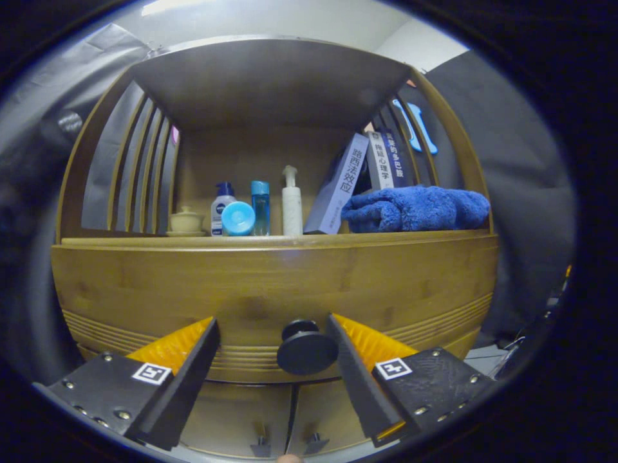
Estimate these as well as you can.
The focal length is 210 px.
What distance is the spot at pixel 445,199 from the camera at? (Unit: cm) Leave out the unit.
19.9
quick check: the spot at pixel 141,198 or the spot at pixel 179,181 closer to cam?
spot at pixel 141,198
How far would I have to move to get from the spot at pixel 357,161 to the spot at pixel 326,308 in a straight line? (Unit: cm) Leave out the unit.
32.8
